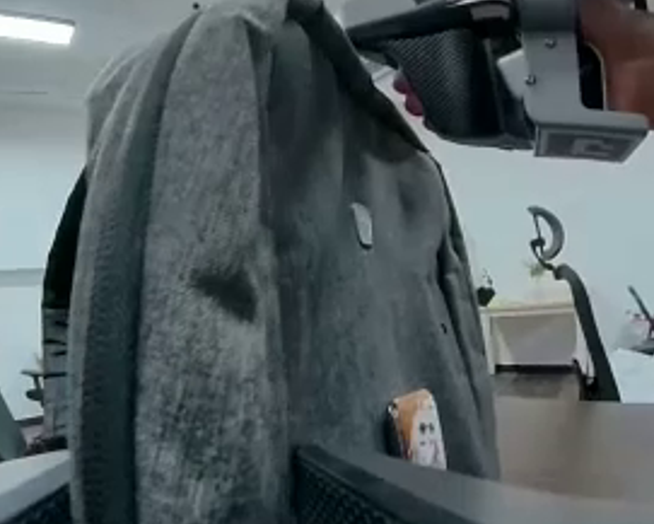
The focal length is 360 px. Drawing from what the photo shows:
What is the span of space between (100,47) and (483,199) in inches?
146.42

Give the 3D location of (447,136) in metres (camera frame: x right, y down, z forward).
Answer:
(0.080, -0.079, 0.238)

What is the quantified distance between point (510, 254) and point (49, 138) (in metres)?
4.388

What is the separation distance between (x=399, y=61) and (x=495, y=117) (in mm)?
67

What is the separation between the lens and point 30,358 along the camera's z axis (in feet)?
7.694

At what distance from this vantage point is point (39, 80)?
7.365 ft

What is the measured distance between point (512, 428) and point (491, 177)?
10.854 ft

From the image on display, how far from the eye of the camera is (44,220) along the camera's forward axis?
2534 millimetres

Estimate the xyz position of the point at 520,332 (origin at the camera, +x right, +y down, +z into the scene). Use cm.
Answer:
(167.8, 57.4, 317.3)

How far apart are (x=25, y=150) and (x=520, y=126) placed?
11.931ft

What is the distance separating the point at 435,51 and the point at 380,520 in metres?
0.235

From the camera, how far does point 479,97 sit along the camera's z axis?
0.218 meters

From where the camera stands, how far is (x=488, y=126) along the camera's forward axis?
0.224m

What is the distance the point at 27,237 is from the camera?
2.407 meters

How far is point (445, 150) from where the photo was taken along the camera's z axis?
12.545 ft

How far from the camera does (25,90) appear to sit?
7.161 ft

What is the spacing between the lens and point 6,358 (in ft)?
7.150

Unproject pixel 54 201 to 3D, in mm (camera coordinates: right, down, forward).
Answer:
(-2399, -588, 2614)
